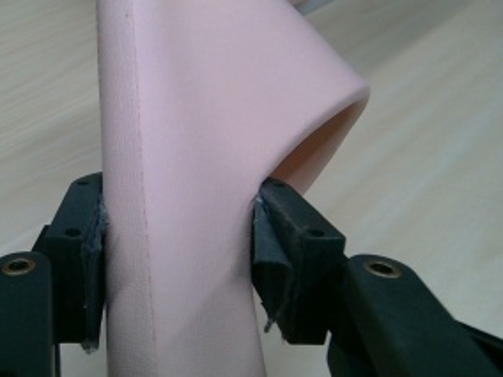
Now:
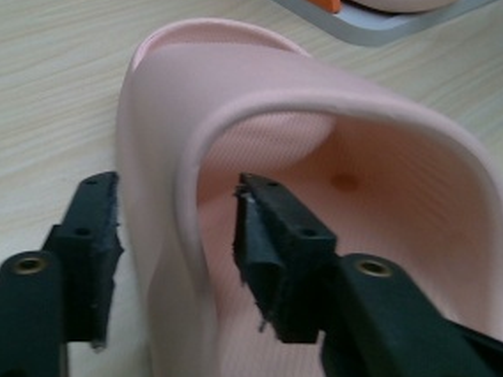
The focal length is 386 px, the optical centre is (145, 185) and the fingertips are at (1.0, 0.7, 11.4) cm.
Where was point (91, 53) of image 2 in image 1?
[14, 82]
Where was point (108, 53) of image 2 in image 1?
[28, 80]
